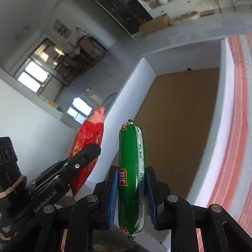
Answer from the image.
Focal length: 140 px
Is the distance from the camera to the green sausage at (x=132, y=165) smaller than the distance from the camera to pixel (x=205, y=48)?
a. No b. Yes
b

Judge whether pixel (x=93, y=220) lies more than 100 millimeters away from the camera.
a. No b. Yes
a

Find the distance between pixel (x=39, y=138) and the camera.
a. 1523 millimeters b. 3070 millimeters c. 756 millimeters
a

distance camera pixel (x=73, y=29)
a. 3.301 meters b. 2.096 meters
a

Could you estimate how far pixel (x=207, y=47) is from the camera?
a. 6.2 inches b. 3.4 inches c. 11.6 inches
c

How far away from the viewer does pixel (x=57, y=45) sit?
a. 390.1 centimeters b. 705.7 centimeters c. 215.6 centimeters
a

